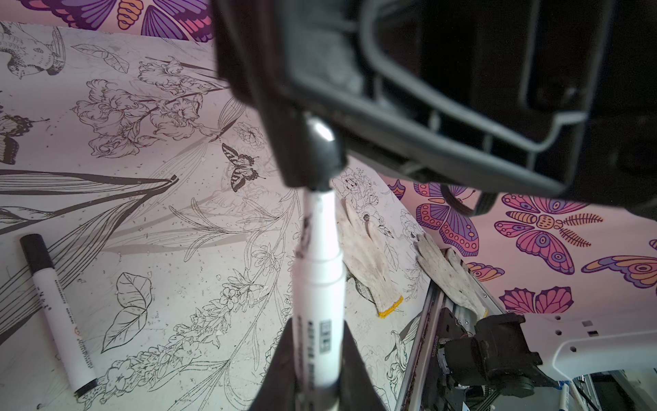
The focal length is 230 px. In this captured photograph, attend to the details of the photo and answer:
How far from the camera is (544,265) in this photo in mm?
547

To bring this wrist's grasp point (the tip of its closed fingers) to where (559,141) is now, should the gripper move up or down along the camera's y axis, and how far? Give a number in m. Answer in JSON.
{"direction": "up", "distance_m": 0.064}

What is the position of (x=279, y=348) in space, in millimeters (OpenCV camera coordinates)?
(-10, 39, 64)

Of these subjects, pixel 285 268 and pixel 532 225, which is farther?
pixel 532 225

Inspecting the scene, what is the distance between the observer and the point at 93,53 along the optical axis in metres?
0.346

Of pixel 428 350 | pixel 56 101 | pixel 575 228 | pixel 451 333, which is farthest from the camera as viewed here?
pixel 575 228

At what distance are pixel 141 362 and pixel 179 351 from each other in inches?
1.20

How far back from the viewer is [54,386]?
181 mm

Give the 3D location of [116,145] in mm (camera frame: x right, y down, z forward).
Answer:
(-256, -66, 297)

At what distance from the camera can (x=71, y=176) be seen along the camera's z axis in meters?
0.254

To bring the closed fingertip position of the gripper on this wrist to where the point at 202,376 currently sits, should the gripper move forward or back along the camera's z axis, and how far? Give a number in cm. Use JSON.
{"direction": "forward", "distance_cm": 13.7}

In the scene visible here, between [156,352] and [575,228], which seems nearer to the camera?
[156,352]

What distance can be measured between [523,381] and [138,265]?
496 mm

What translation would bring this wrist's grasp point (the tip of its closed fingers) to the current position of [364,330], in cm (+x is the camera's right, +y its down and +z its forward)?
(7.7, 13.9, 26.8)

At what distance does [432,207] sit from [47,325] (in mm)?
716

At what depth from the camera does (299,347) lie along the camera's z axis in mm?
59

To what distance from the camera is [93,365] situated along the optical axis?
0.197m

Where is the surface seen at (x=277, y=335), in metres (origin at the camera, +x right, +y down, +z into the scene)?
(-0.048, 0.157, 0.288)

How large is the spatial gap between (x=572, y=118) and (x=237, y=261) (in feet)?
1.039

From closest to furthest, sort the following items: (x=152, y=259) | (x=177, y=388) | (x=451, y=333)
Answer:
1. (x=177, y=388)
2. (x=152, y=259)
3. (x=451, y=333)

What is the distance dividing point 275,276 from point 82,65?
39.1 centimetres

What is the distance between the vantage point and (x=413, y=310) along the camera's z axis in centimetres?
44.5

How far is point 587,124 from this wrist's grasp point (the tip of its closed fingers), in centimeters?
10.2

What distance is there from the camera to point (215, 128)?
0.403 m

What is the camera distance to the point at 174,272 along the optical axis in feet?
0.859

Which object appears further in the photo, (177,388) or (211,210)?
(211,210)

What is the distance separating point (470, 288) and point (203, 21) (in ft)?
2.751
